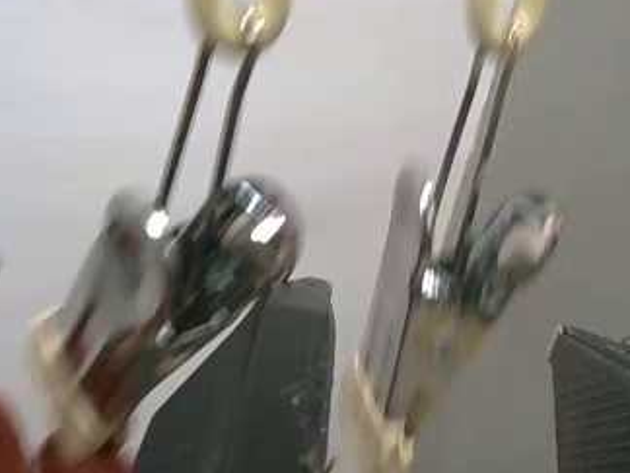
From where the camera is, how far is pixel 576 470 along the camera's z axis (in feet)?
0.279

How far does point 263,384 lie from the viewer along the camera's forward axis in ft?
0.242

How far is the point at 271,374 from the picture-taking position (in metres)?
0.075

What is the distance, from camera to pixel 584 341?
0.095 meters

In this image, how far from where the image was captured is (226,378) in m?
0.076

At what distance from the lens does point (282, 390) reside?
0.074 m
